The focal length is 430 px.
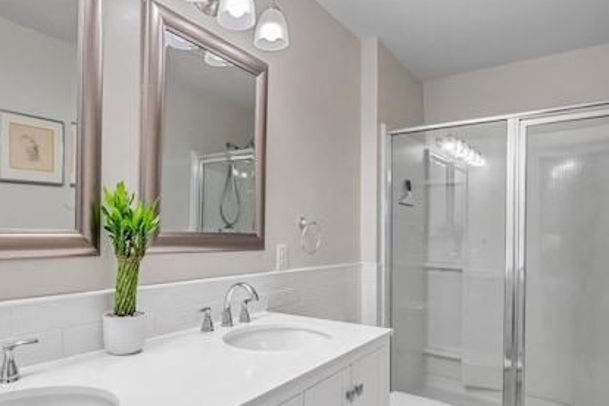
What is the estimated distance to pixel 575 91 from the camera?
10.3 feet

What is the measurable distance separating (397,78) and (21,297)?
9.12 feet

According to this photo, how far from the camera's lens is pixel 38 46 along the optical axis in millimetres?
1061

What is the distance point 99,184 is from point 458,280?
221 centimetres

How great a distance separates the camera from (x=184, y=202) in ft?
4.79

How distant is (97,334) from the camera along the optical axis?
1.10 m

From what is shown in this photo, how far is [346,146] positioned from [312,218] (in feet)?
1.96

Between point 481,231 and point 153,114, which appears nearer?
point 153,114

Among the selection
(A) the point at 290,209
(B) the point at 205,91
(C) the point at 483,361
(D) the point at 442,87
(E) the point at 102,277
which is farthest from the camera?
(D) the point at 442,87

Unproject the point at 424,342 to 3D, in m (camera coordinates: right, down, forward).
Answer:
(0.73, 0.88, 2.79)

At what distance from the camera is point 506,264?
2549 mm

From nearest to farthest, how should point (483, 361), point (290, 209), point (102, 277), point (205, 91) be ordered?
point (102, 277)
point (205, 91)
point (290, 209)
point (483, 361)

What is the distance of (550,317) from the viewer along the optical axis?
2.56 m

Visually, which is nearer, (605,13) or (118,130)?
(118,130)

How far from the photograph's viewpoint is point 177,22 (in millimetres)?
1467

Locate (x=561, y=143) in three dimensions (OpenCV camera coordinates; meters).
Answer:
(1.33, -0.30, 2.53)

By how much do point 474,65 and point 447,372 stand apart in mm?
2125

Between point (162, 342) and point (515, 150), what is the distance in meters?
2.15

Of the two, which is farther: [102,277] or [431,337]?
[431,337]

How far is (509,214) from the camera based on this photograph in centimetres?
256

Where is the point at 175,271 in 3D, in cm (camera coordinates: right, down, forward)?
(-44, 23, 141)

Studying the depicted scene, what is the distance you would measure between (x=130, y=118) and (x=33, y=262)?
1.70 feet

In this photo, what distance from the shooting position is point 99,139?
117 centimetres
